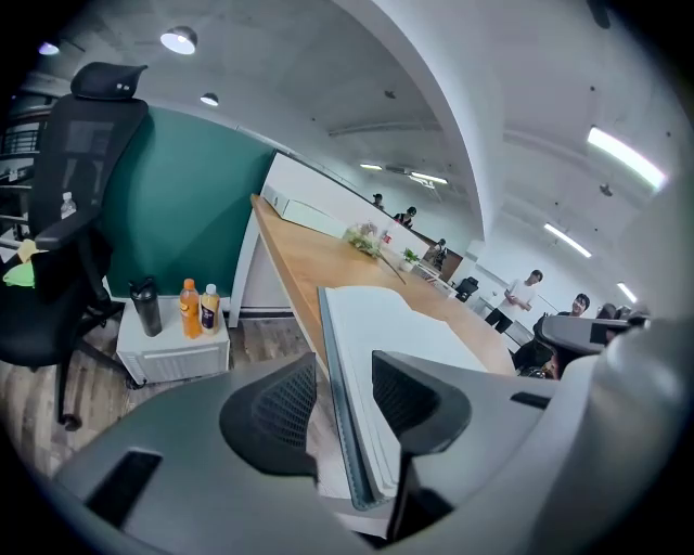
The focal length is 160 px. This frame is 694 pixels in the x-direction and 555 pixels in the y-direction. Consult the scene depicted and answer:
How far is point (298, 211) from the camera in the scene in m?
0.442

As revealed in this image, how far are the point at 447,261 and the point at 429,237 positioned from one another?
3.257 ft

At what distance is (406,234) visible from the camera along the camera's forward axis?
1333mm

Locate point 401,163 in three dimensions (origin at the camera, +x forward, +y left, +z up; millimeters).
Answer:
(4570, -1832, 3610)

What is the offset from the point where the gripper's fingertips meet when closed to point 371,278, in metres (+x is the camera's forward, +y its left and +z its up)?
(0.254, -0.051, 0.045)

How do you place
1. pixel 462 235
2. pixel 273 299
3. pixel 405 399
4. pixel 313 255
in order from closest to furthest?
pixel 405 399 → pixel 313 255 → pixel 273 299 → pixel 462 235

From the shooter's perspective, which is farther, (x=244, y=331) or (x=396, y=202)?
(x=396, y=202)

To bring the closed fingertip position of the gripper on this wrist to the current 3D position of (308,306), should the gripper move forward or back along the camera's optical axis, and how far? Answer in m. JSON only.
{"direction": "forward", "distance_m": 0.063}

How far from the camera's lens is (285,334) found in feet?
3.397

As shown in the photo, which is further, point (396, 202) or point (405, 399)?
point (396, 202)

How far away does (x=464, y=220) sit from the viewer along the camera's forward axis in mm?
4190

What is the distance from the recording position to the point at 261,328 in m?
0.975

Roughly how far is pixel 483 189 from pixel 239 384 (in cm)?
331.9

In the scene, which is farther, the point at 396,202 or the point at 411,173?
the point at 396,202

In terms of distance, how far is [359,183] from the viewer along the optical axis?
5.760 metres

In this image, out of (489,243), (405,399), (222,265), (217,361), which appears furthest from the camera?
(489,243)

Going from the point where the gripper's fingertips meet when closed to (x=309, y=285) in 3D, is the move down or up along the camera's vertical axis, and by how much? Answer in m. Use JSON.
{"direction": "up", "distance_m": 0.039}

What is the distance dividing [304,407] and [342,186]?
0.901 metres

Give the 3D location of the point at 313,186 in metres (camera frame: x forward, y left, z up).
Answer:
(0.725, 0.149, 0.419)

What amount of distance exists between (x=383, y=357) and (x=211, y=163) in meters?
0.844

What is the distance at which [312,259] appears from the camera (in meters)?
0.291

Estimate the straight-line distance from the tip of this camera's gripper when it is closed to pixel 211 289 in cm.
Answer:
53.4

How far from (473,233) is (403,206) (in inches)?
98.82

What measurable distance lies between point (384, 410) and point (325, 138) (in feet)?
20.277

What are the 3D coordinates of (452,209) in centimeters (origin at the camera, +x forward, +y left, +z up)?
(446.1, -340.2, 205.0)

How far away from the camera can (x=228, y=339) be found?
1.749ft

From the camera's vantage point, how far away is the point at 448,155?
2934 millimetres
